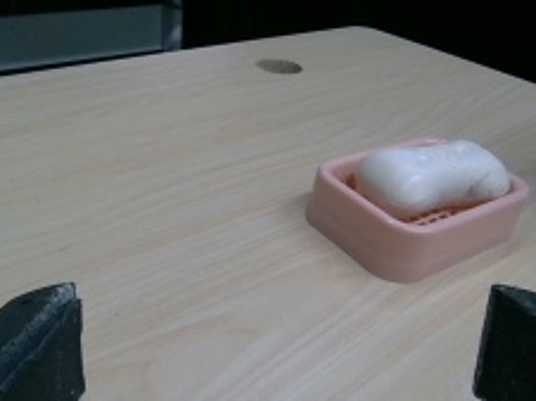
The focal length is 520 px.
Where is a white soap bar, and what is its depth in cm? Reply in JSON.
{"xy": [418, 179], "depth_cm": 28.4}
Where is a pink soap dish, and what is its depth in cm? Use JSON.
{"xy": [404, 250], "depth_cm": 27.5}
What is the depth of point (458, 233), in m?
0.286
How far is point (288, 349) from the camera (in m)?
0.240
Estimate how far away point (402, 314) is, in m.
0.267
